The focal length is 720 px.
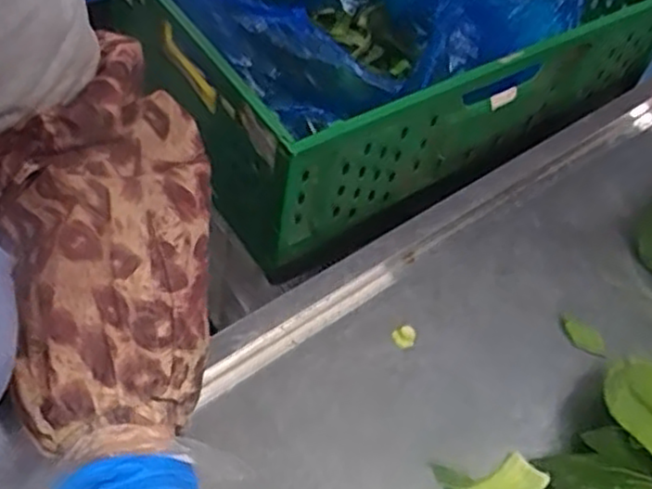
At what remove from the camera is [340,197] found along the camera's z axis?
2.415 feet

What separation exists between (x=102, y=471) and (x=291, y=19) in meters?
0.531

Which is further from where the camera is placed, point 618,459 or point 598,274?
point 598,274

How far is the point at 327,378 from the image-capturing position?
1.584 ft

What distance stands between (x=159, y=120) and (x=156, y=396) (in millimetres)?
145

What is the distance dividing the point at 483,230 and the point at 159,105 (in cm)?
30.6

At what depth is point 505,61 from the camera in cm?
75.1

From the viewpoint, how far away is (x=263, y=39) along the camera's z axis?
701 millimetres

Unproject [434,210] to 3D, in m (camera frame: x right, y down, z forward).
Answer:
(0.082, -0.027, 0.555)

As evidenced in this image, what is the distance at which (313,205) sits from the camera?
0.727 m

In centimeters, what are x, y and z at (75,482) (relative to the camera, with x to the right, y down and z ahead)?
(-9.8, 9.3, 27.9)

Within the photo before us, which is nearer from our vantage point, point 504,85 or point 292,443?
point 292,443

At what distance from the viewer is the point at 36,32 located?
275 mm

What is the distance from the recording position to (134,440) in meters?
0.283

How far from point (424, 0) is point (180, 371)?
76.8 centimetres

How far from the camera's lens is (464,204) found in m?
0.568

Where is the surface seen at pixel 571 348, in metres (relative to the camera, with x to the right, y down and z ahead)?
(0.173, 0.072, 0.532)

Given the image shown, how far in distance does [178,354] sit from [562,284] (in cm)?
35.0

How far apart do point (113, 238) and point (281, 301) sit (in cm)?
19.9

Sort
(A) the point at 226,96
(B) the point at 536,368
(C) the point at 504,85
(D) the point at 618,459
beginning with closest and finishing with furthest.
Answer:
(D) the point at 618,459 → (B) the point at 536,368 → (A) the point at 226,96 → (C) the point at 504,85

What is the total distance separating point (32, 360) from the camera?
0.308 m

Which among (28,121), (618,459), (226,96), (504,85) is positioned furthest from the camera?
(504,85)

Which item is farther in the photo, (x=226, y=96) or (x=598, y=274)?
(x=226, y=96)
